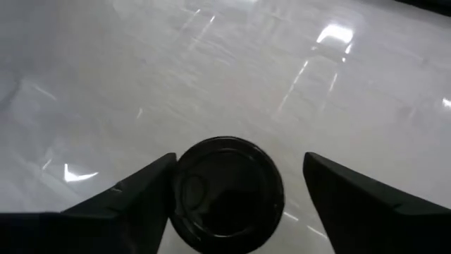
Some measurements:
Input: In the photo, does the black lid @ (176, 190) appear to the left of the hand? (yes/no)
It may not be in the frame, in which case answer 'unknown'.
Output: Yes.
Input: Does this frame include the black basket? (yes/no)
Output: No.
